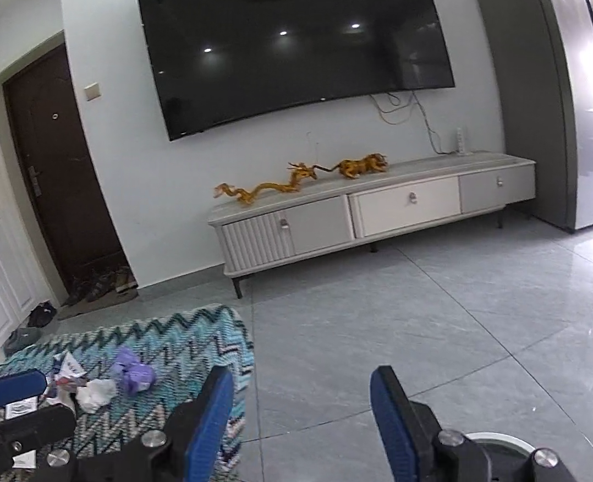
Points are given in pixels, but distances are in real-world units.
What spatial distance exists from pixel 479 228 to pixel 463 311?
0.85 meters

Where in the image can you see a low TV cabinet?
(362, 217)

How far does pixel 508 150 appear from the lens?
1.80 m

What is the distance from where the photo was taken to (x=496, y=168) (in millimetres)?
1557

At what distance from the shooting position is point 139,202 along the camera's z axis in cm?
167.4

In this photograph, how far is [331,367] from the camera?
101.1 cm

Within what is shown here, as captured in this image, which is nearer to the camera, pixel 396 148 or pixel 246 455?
pixel 246 455

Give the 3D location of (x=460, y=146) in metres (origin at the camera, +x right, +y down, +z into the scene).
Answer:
(0.941, -0.575, 1.758)

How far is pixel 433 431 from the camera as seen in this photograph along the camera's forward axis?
0.07 meters

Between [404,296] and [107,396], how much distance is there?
1.16m

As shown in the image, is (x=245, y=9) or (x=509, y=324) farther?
(x=245, y=9)

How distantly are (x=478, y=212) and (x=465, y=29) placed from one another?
1150mm

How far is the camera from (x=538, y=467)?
0.05 m

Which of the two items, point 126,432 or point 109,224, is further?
point 109,224

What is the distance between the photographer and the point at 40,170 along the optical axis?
206.4 centimetres

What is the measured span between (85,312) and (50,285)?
57.7cm

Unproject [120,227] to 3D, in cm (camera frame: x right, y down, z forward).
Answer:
(-98.0, -10.0, 171.3)

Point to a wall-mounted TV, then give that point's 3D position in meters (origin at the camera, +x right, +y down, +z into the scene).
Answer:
[296, 41], at (-0.003, -1.001, 1.476)

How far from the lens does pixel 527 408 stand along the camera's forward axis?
64.2 centimetres

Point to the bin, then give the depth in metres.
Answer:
(505,438), 0.375 metres

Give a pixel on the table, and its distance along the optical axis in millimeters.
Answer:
(197, 349), 449 millimeters
